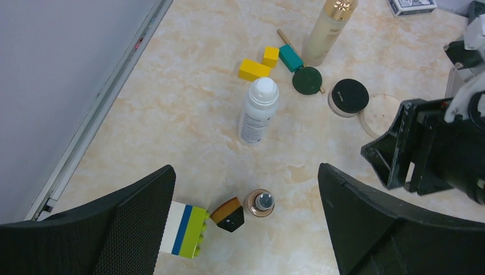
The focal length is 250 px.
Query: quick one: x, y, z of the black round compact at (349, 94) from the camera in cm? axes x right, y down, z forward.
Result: (17.3, -7.2, 41.6)
